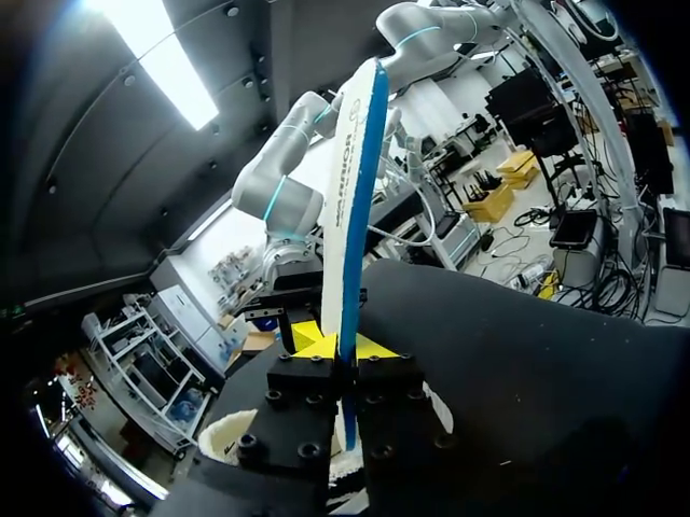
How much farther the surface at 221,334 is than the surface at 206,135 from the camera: 50 centimetres.
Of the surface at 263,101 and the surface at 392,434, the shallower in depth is the surface at 392,434.
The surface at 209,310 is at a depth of 388 centimetres.
